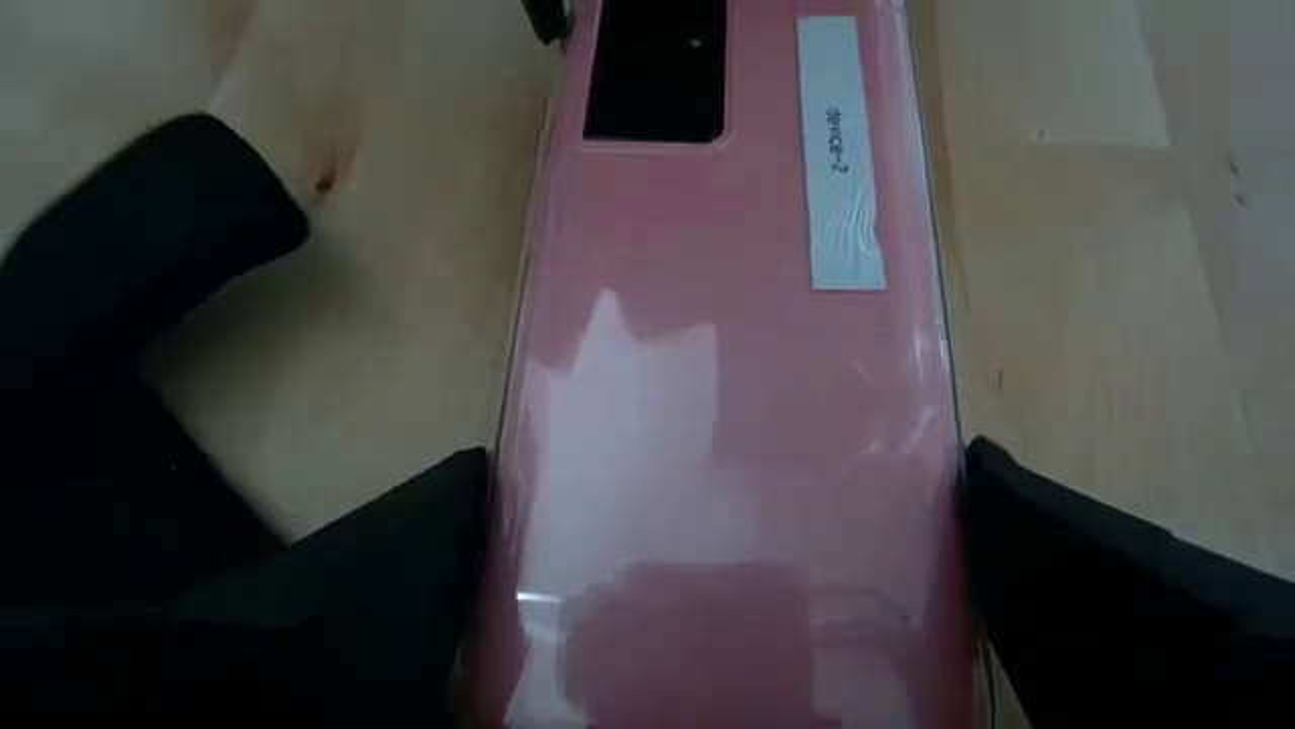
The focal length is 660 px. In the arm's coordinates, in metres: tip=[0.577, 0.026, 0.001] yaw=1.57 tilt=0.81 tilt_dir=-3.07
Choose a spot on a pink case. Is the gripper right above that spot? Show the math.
Pink case: at (725, 590)
Where the gripper would land: (714, 478)
Offset right in the picture ≈ 0.001 m
Offset up in the picture ≈ -0.018 m
Picture right, in the arm's axes = (cos(yaw), sin(yaw)) = (cos(1.57), sin(1.57)) = (0.001, 1.000)
Picture up, in the arm's axes = (-sin(yaw), cos(yaw)) = (-1.000, 0.001)
Move = offset right × picture right + offset up × picture up = 0.001 × (0.001, 1.000) + (-0.018) × (-1.000, 0.001) = (0.018, 0.001) m
Target = tip + move = (0.577, 0.026) + (0.018, 0.001) = (0.595, 0.027) m
Distance to move = √(0.018² + 0.001²) = 0.018 m
Lined up (within 0.02 m)? 0.018 < 0.02, so yes
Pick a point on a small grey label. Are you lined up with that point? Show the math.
Small grey label: at (846, 266)
Where the gripper would land: (714, 478)
Offset right in the picture ≈ 0.024 m
Offset up in the picture ≈ 0.032 m
Picture right, in the arm's axes = (cos(yaw), sin(yaw)) = (cos(1.57), sin(1.57)) = (0.001, 1.000)
Picture up, in the arm's axes = (-sin(yaw), cos(yaw)) = (-1.000, 0.001)
Move = offset right × picture right + offset up × picture up = 0.024 × (0.001, 1.000) + 0.032 × (-1.000, 0.001) = (-0.032, 0.024) m
Target = tip + move = (0.577, 0.026) + (-0.032, 0.024) = (0.545, 0.050) m
Distance to move = √((-0.032)² + 0.024²) = 0.040 m
Lined up (within 0.02 m)? 0.040 ≥ 0.02, so no
